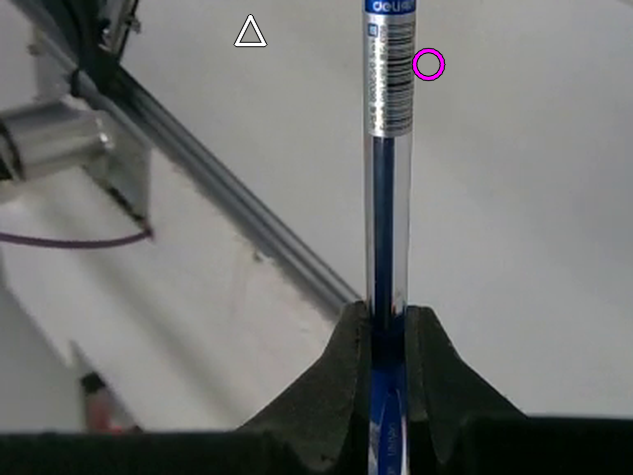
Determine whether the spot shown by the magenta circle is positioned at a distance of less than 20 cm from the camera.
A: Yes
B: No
B
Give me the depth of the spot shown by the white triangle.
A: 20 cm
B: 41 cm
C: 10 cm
B
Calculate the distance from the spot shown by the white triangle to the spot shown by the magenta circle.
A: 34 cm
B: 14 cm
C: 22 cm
B
